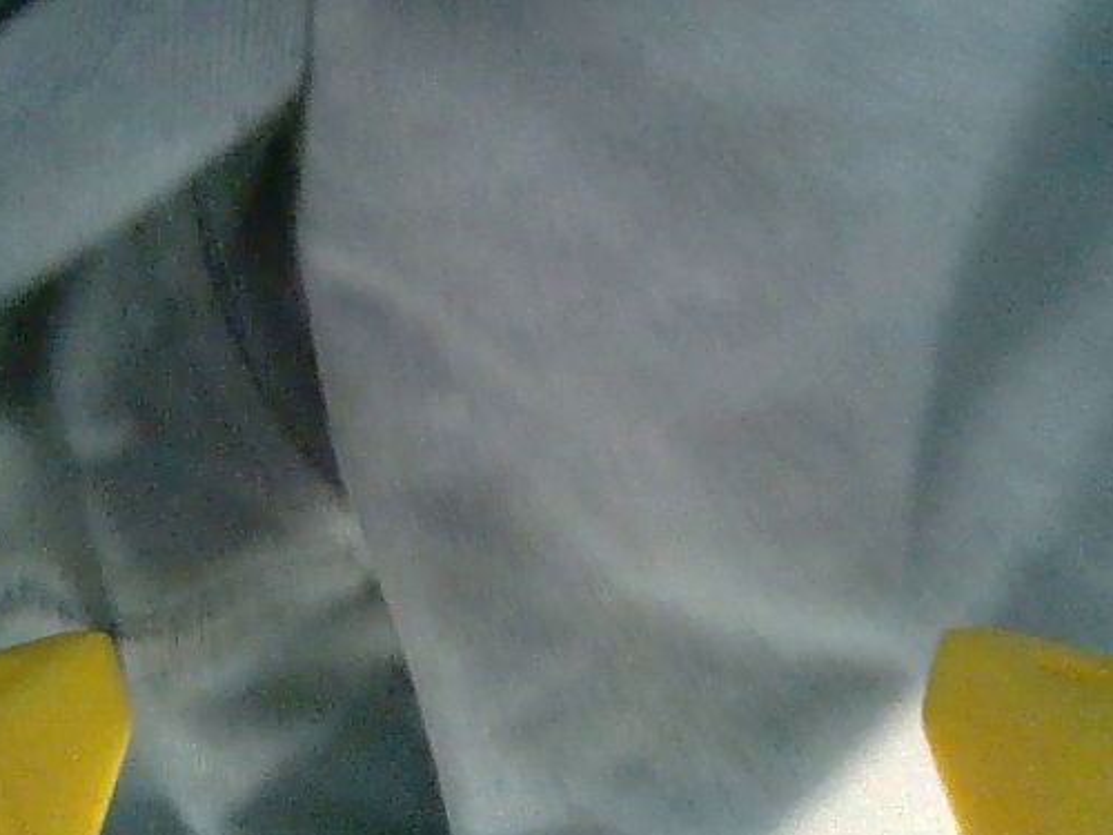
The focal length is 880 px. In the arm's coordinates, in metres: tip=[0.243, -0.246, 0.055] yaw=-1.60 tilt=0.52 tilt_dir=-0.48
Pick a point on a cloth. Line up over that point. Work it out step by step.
Cloth: pixel (744, 179)
Going straight down, the gripper lands at: (493, 632)
Error right in the picture ~ 0.025 m
Error up in the picture ~ 0.054 m
Picture right, in the arm's axes = (cos(yaw), sin(yaw)) = (cos(-1.60), sin(-1.60)) = (-0.029, -1.000)
Picture up, in the arm's axes = (-sin(yaw), cos(yaw)) = (1.000, -0.029)
Move = error right * picture right + error up * picture up = 0.025 * (-0.029, -1.000) + 0.054 * (1.000, -0.029) = (0.053, -0.027) m
Target = tip + move = (0.243, -0.246) + (0.053, -0.027) = (0.296, -0.273) m
Length of the move = sqrt(0.053**2 + (-0.027)**2) = 0.059 m
Lined up before the move (within 0.02 m)? 0.059 >= 0.02, so no
